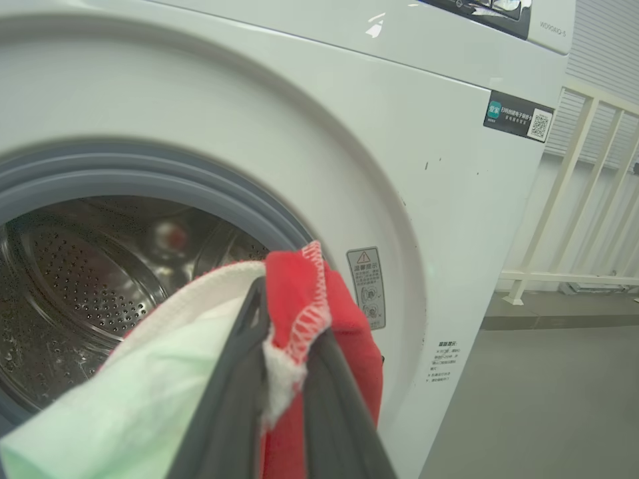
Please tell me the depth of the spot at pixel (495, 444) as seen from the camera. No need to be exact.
910 mm

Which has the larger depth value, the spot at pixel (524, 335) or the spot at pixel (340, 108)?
The spot at pixel (524, 335)

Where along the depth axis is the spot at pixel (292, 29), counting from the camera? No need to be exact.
171 mm

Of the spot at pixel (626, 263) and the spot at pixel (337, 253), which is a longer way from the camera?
The spot at pixel (626, 263)

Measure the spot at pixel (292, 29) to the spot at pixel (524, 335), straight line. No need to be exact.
1768 mm

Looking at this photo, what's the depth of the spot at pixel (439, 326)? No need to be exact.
273 mm

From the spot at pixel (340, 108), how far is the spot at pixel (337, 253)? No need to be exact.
94 mm

